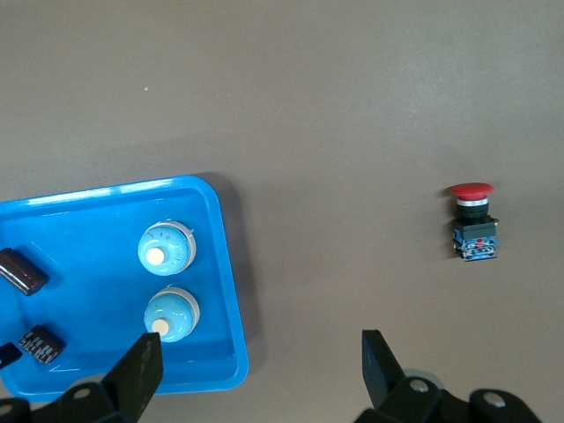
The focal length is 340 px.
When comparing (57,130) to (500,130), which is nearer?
(500,130)

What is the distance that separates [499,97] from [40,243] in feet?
1.842

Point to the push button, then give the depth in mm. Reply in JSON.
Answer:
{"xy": [474, 232], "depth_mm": 349}

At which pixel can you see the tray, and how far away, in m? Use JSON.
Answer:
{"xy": [227, 291], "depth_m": 0.387}

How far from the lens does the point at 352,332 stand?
41.4 cm

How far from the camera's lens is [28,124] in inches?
15.96

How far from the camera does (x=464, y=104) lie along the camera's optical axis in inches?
13.95

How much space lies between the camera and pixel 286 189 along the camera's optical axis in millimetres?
390

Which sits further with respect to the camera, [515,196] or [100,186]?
[100,186]

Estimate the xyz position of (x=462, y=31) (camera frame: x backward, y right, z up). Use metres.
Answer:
(-0.342, 0.181, 0.184)

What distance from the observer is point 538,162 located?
0.358 metres

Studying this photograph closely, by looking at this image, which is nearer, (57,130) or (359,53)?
(359,53)

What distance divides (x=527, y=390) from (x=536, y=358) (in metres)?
0.044

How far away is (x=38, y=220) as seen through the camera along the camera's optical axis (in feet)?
1.391

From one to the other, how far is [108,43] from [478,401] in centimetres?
45.0

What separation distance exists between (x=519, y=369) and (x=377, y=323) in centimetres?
17.6

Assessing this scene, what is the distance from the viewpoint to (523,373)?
0.402 m

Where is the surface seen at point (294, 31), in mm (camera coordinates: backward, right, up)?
(-358, 11, 192)

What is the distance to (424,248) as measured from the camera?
1.269 ft
